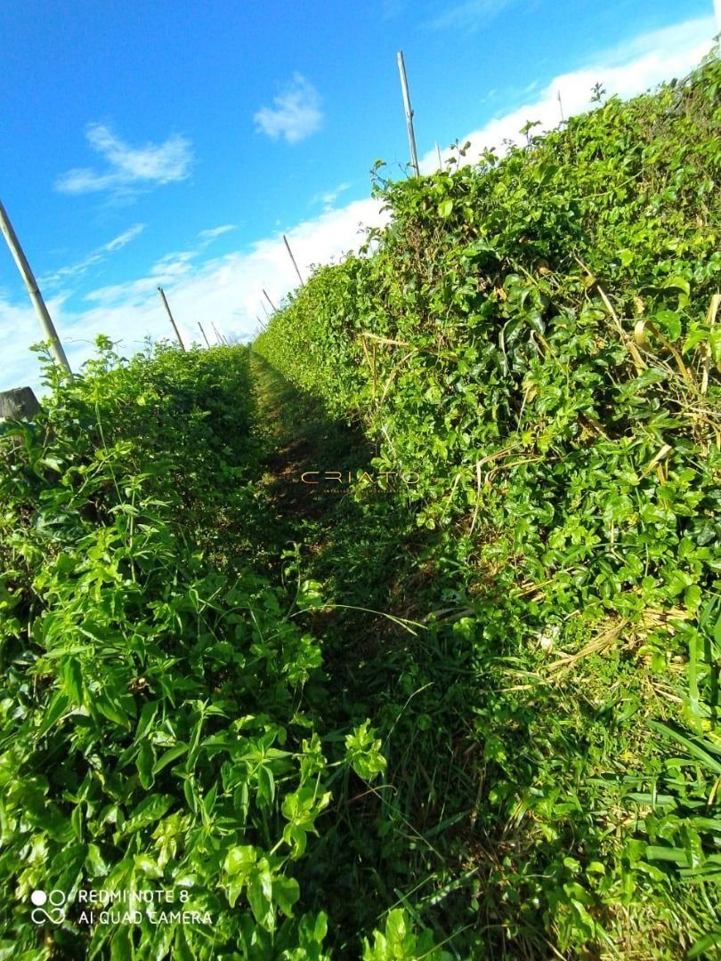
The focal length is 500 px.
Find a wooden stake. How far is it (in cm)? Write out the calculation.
Location: (408, 113)
Edges: (399, 50), (417, 176)
Apparent size = √((417 - 399)² + (176 - 50)²) = 127 px
Physical size ≈ 75.0 cm
Distance from the camera = focal length × physical size / apparent size = 500 × 75.0 / 127 = 295.3 cm
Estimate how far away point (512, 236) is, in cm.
76.8
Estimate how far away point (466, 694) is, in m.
0.76
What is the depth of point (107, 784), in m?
0.57
